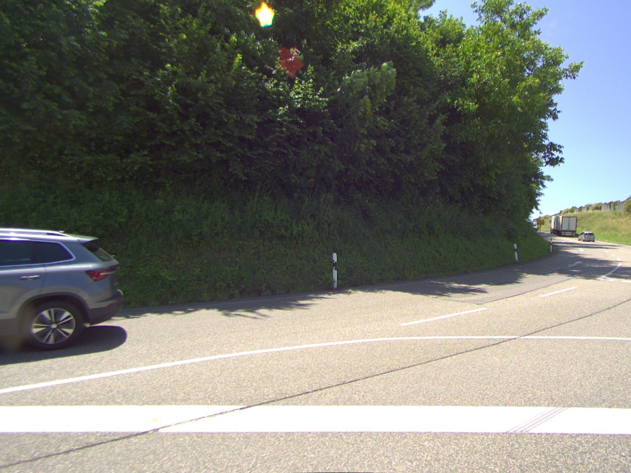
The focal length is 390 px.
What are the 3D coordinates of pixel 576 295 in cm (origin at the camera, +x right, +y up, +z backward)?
(686, -149, -974)

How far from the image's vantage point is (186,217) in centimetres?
1159

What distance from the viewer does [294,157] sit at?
46.3ft

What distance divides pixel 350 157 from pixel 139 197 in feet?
26.5

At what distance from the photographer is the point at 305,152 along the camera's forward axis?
45.7 ft

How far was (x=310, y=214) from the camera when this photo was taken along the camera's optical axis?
1409cm

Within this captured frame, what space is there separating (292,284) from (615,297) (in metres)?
8.64

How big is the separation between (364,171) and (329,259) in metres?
4.64

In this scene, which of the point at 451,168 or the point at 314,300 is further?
the point at 451,168

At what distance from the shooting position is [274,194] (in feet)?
46.9

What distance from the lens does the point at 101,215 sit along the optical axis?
10401mm

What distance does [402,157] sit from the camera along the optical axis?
17163 mm

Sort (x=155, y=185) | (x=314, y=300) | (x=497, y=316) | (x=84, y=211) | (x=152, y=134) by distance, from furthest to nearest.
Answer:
1. (x=155, y=185)
2. (x=152, y=134)
3. (x=84, y=211)
4. (x=314, y=300)
5. (x=497, y=316)

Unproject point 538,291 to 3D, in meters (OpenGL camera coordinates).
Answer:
(6.29, -1.48, -10.56)

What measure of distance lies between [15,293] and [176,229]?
582 centimetres

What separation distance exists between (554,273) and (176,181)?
14.3 meters

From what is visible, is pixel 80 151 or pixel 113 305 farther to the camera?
pixel 80 151

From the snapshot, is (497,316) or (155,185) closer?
(497,316)

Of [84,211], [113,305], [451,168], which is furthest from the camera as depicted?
[451,168]

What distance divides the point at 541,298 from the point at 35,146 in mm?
13214

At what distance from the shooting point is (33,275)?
5530 mm

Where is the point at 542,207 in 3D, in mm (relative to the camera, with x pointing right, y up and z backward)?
(30666, 3843, -50602)

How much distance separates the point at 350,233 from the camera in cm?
1469
